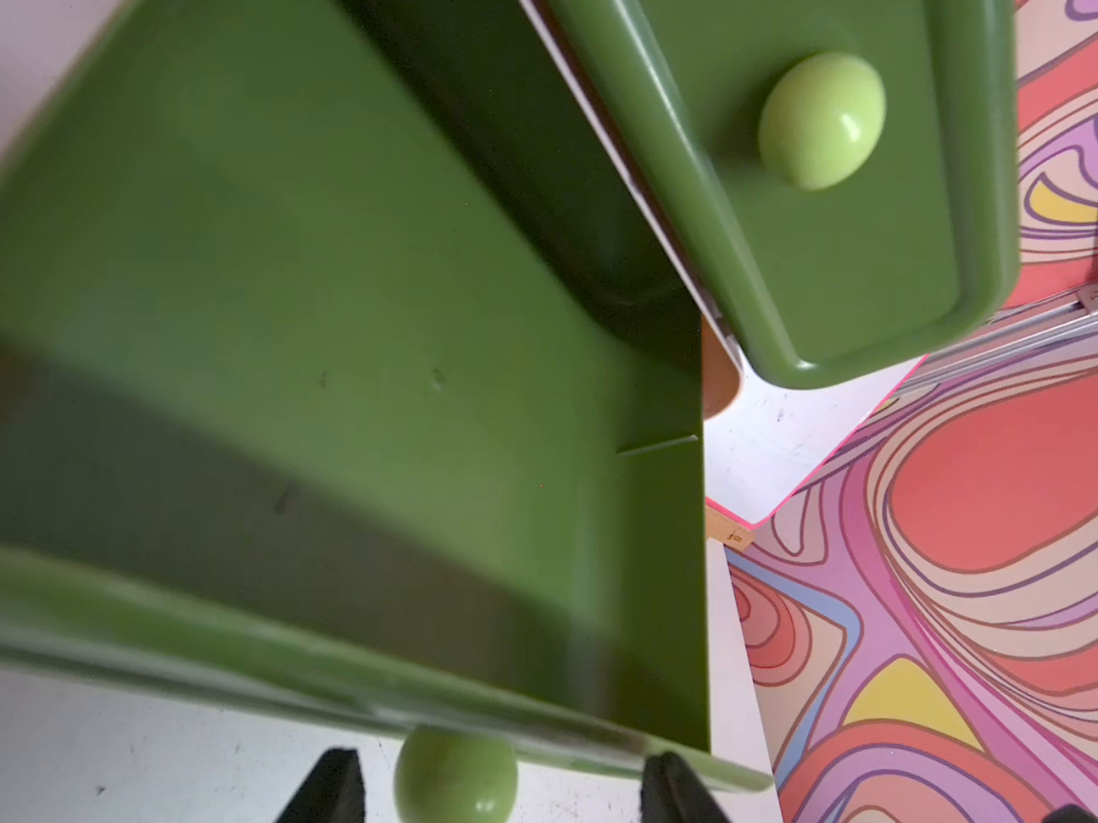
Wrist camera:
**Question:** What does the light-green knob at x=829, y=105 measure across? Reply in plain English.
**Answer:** A grasp on the light-green knob at x=829, y=105 requires a jaw opening of about 0.023 m.

